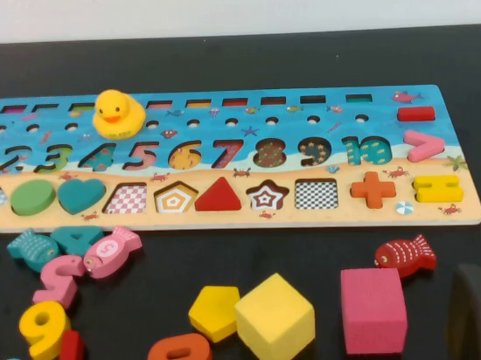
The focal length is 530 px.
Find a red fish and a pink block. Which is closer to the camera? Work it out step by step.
Red fish: pixel (405, 255), depth ≈ 40.2 cm
Pink block: pixel (373, 309), depth ≈ 33.6 cm
Depths: 33.6 < 40.2
Closer: pink block
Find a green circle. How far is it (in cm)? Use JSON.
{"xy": [33, 196], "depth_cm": 45.5}
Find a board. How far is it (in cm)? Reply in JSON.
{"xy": [290, 149], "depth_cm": 50.4}
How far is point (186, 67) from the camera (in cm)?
61.5
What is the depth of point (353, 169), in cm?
48.1
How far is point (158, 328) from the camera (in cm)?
37.4
